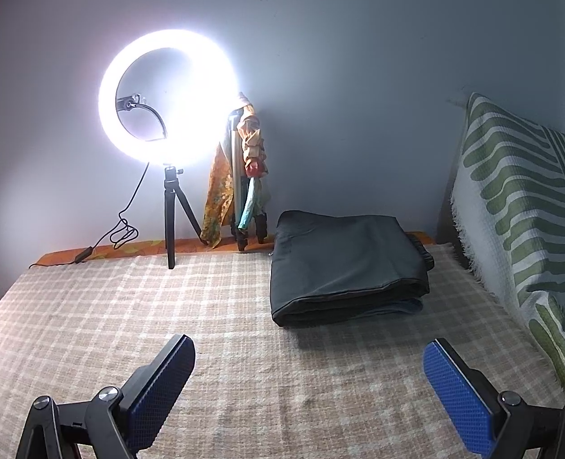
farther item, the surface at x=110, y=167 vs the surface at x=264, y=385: The surface at x=110, y=167
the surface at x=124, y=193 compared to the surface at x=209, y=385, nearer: The surface at x=209, y=385
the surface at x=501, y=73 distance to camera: 48.5 centimeters
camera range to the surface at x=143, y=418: 6.1 centimeters
